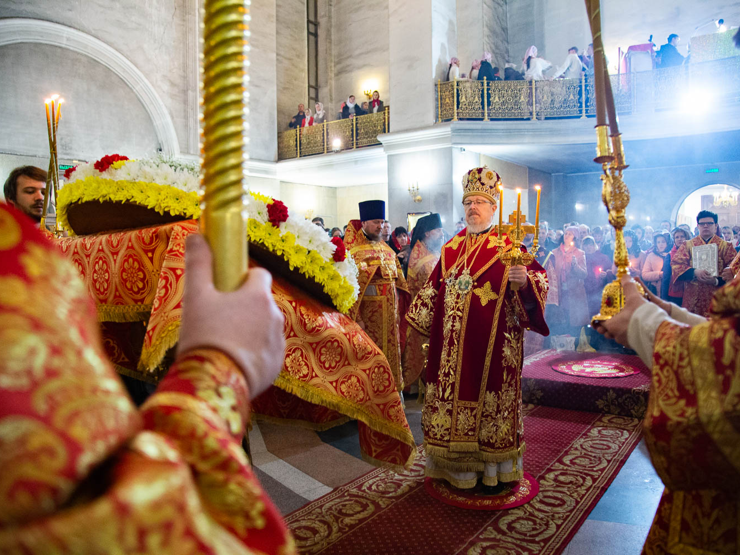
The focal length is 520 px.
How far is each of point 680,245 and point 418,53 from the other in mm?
8455

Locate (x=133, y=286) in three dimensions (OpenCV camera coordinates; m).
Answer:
(-0.69, 0.03, 1.55)

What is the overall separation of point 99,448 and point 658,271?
323 inches

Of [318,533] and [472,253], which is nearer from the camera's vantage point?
[318,533]

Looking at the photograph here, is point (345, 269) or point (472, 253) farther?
point (472, 253)

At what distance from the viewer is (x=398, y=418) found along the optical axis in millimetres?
1576

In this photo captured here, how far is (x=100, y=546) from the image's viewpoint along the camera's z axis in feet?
1.32

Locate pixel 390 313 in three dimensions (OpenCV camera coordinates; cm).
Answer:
(21, 37, 527)

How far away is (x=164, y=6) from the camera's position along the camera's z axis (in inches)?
550

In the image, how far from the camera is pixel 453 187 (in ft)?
40.6

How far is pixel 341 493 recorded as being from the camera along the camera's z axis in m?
3.33

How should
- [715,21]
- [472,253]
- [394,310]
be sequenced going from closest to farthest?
1. [472,253]
2. [394,310]
3. [715,21]

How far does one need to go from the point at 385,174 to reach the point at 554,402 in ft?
42.4

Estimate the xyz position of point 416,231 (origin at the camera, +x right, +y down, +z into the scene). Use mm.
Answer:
(573, -574, 6469)

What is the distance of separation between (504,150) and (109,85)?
10.1 metres

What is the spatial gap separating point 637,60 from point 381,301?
36.2 feet

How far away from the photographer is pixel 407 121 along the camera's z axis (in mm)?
12976

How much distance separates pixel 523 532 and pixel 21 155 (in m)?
13.3

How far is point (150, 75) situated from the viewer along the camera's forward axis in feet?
45.3

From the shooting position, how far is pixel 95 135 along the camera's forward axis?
43.0ft

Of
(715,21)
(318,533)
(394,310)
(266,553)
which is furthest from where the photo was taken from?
(715,21)

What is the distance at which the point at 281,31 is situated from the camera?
17798 mm

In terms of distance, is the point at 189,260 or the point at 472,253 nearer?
the point at 189,260
